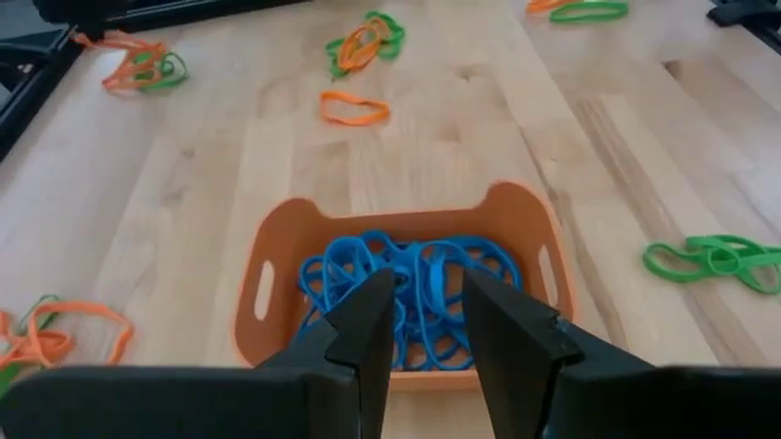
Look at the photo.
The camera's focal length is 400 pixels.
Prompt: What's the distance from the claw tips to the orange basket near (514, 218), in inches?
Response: Approximately 5 in.

